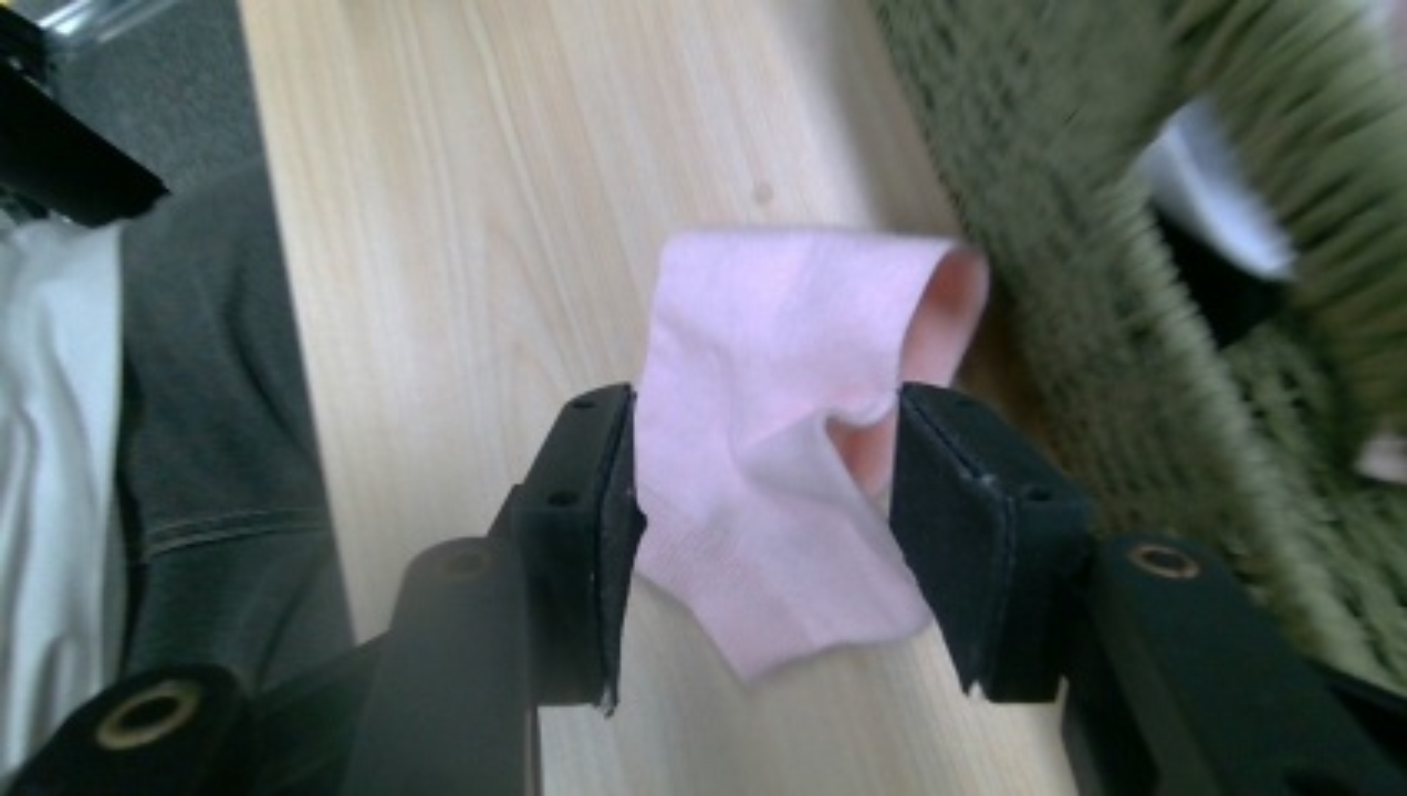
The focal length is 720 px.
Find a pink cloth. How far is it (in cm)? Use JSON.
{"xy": [808, 316], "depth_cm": 17.3}
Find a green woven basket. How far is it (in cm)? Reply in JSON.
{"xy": [1209, 436], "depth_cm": 10.5}
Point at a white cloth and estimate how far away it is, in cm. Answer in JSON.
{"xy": [61, 280], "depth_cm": 32.6}
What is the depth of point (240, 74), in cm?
111.9
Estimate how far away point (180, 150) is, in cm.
112.9
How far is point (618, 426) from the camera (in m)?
0.094
